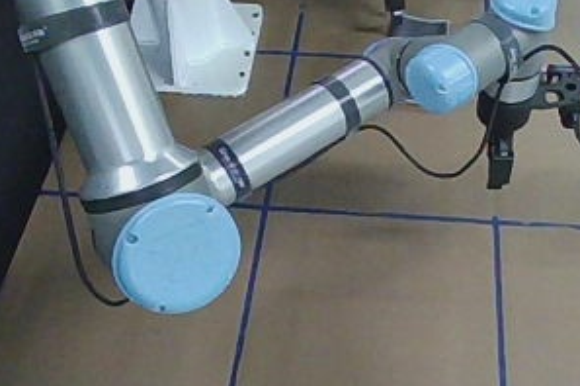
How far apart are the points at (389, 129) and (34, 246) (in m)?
0.651
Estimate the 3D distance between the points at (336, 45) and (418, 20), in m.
0.182
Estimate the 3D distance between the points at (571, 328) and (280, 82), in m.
0.734
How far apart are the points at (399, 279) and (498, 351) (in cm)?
19.6
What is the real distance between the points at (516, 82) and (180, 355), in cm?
62.8
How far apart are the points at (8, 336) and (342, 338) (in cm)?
51.3
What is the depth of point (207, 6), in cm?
136.1
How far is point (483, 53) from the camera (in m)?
0.814
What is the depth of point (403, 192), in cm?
127.1
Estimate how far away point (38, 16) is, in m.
0.596
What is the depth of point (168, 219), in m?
0.634
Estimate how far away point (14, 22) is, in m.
1.306
